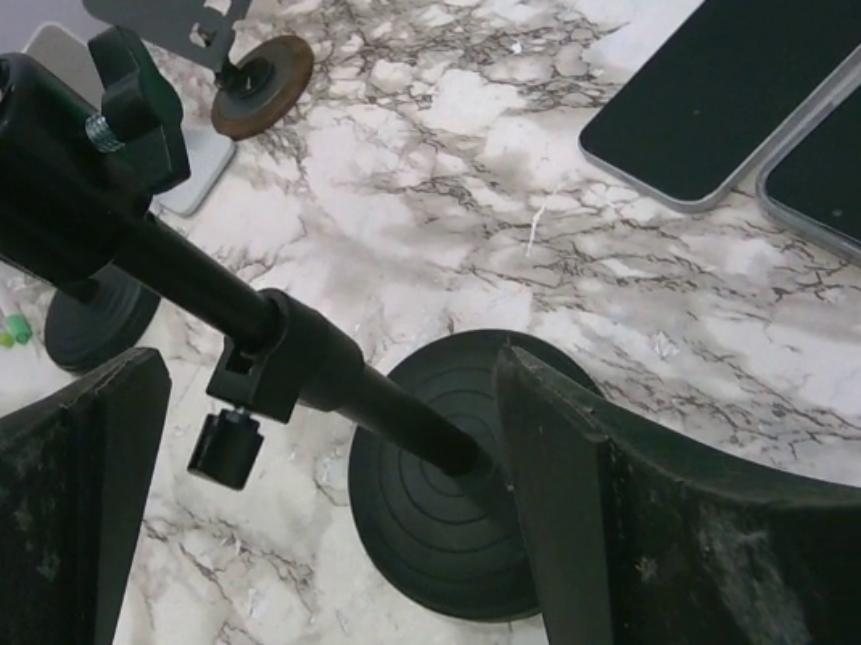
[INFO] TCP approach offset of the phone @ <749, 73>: 151 millimetres.
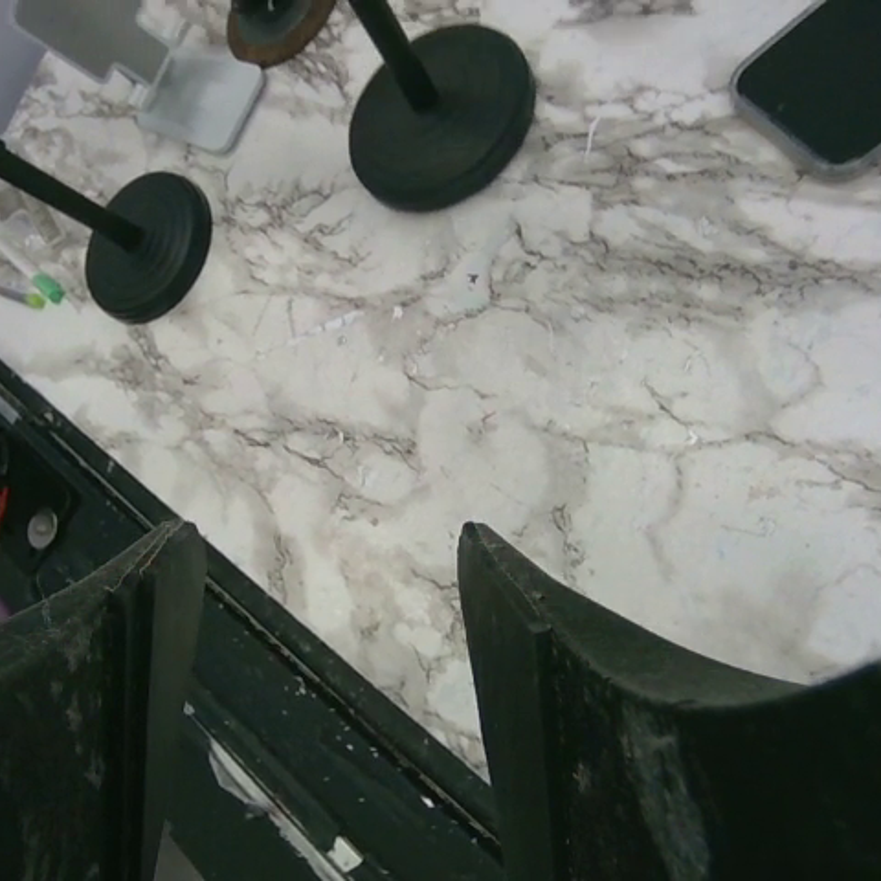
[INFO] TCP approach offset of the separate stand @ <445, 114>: 318 millimetres.
